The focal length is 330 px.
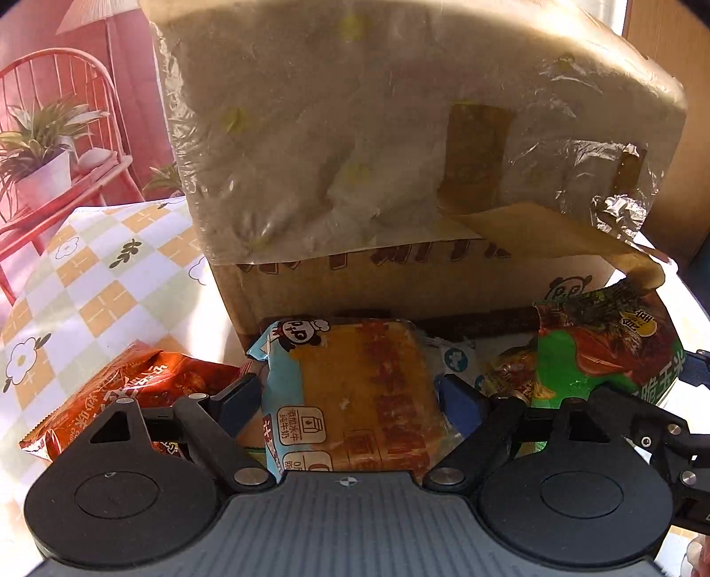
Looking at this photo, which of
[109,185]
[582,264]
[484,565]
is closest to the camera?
[484,565]

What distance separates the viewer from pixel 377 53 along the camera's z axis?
0.287 ft

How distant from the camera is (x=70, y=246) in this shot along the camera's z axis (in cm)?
31.5

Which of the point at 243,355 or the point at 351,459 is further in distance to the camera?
the point at 243,355

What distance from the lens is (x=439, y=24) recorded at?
7.8 centimetres

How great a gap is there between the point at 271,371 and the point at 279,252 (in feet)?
0.18

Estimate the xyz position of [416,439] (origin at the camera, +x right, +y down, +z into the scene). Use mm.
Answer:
(27, 55, 122)

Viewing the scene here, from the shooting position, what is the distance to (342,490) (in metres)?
0.06

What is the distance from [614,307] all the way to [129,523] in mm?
188

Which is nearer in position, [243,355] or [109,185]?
[243,355]

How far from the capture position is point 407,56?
8.9cm

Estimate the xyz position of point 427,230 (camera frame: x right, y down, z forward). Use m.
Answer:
(0.036, -0.032, 0.147)

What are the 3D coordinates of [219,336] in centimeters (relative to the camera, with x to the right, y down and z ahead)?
(-9.7, 2.7, 23.9)

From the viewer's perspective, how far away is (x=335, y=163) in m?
0.12

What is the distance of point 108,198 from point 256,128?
0.72 meters

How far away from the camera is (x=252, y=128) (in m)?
0.10

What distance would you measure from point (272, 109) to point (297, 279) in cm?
8.6

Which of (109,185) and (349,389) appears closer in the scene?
(349,389)

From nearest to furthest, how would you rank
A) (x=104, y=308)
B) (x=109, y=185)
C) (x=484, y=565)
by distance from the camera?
(x=484, y=565) < (x=104, y=308) < (x=109, y=185)

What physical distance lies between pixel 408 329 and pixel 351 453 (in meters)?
0.07

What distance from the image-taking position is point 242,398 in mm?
117

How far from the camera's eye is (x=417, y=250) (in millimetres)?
160

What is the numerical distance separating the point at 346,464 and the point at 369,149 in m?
0.12
